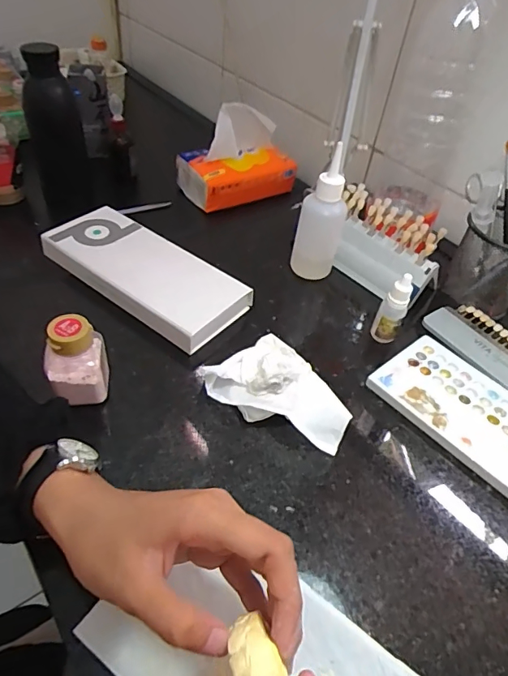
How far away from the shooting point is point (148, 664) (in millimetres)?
262

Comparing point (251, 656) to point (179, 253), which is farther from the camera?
point (179, 253)

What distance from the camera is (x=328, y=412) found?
36.2cm

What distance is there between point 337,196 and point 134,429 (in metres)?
0.30

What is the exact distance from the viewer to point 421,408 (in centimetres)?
40.0

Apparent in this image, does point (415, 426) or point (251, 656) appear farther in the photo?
point (415, 426)

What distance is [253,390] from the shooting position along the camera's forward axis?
1.275ft

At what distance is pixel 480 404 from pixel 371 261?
19.2 cm

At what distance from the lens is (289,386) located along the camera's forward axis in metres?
0.39

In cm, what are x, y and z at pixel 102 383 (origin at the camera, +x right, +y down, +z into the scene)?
(-12.0, 3.6, 36.9)

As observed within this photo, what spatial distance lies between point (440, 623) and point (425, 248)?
0.34 m

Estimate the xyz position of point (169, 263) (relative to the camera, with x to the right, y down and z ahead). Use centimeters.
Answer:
(-8.9, -7.8, 48.5)

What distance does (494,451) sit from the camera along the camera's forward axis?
14.82 inches

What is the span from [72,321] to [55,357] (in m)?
0.03

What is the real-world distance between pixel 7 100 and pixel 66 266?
1.796 ft

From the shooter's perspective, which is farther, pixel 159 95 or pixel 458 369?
pixel 159 95

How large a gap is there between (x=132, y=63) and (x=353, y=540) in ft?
4.93

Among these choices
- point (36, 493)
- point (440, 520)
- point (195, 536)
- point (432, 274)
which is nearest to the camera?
point (195, 536)

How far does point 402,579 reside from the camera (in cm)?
30.8

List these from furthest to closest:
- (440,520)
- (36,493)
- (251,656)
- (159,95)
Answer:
(159,95), (440,520), (36,493), (251,656)

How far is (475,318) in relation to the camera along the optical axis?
0.50 metres

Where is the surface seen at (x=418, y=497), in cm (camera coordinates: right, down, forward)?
(12.3, 11.9, 34.8)

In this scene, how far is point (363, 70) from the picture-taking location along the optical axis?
0.54 metres
